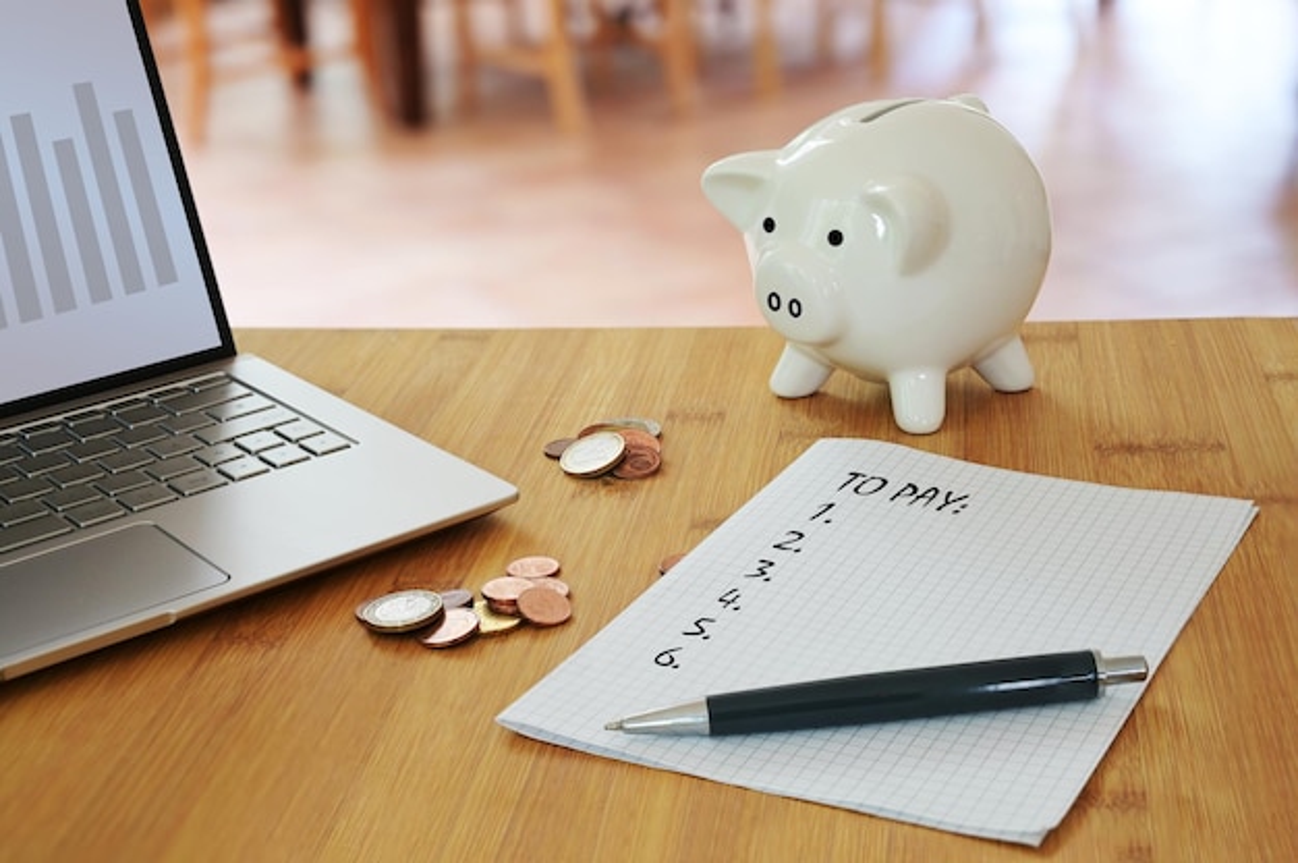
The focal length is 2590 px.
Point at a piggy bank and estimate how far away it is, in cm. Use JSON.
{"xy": [894, 249], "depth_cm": 80.3}
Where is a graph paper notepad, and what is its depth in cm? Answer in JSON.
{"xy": [903, 608], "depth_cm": 70.8}
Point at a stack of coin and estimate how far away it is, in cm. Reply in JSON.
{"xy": [471, 610], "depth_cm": 71.9}
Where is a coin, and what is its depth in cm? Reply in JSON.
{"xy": [401, 610], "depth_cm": 71.5}
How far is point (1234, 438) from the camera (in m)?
0.806
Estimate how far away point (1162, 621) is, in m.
0.697
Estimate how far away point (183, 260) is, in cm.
86.1
